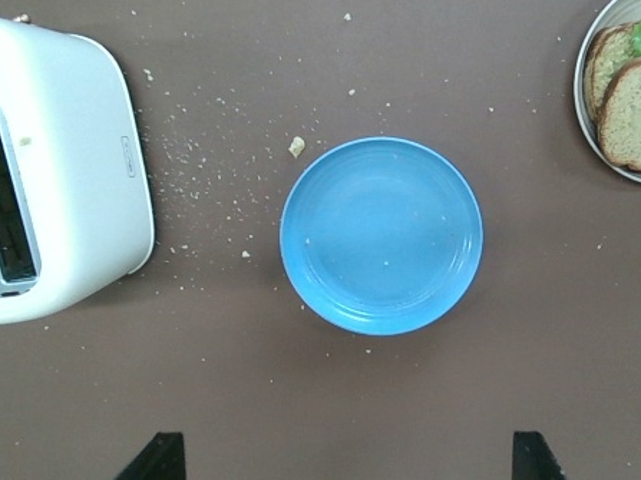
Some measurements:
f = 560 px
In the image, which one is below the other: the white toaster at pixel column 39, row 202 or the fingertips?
the fingertips
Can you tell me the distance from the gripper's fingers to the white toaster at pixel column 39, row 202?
33.5 cm
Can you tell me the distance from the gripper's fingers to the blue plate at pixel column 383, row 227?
40.1 cm
